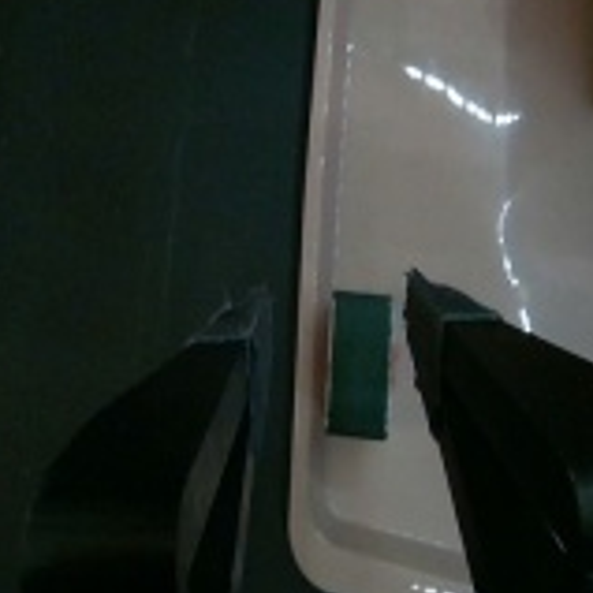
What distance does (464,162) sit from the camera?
0.222 meters

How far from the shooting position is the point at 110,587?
58 mm

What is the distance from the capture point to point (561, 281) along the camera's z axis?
216 mm

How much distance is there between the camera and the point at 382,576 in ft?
0.708

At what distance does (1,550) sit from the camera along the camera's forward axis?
0.242 meters

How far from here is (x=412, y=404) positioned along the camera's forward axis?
225 millimetres

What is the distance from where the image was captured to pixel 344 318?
0.206 meters
